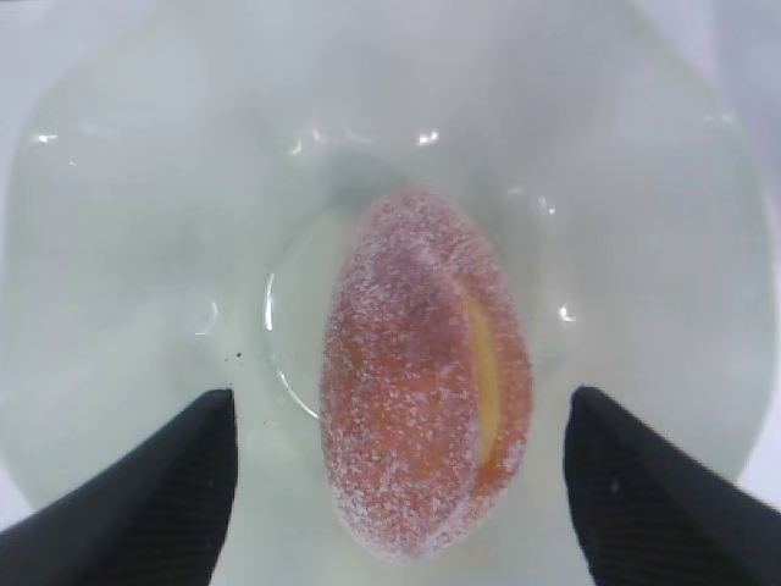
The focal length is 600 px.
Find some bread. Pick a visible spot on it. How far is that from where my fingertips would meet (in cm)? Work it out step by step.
Where the fingertips would meet: pixel (402, 431), depth ≈ 12.0 cm
Bread: pixel (421, 365), depth ≈ 16.3 cm
Ahead = object depth - fingertip depth = 16.3 - 12.0 = 4.3 cm
Right of the fingertips ≈ 0.6 cm
Down from the fingertips ≈ -0.7 cm
Distance = √(ahead² + right² + down²) = √(4.3² + 0.6² + (-0.7)²) = 4.4 cm
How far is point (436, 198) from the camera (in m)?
0.206
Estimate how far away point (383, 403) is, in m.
0.163
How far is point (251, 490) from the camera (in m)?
0.220
